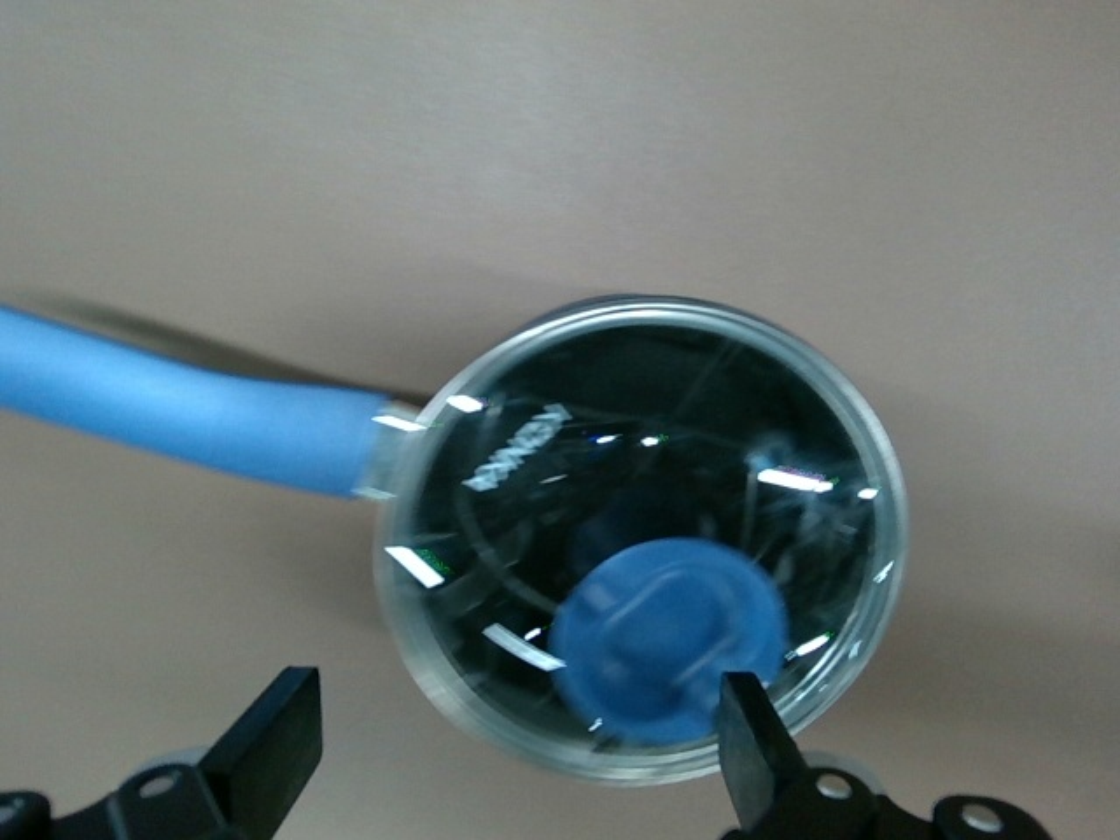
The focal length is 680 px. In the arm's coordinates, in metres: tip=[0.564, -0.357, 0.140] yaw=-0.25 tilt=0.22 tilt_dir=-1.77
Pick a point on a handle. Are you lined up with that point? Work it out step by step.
Handle: pixel (282, 433)
Where the gripper would land: (532, 542)
Gap right in the picture ≈ -0.078 m
Gap up in the picture ≈ 0.044 m
Picture right, in the arm's axes = (cos(yaw), sin(yaw)) = (cos(-0.25), sin(-0.25)) = (0.969, -0.247)
Picture up, in the arm's axes = (-sin(yaw), cos(yaw)) = (0.247, 0.969)
Move = gap right * picture right + gap up * picture up = -0.078 * (0.969, -0.247) + 0.044 * (0.247, 0.969) = (-0.065, 0.062) m
Target = tip + move = (0.564, -0.357) + (-0.065, 0.062) = (0.499, -0.295) m
Length of the move = sqrt((-0.065)^2 + 0.062^2) = 0.090 m
Lined up (within 0.02 m)? 0.090 >= 0.02, so no
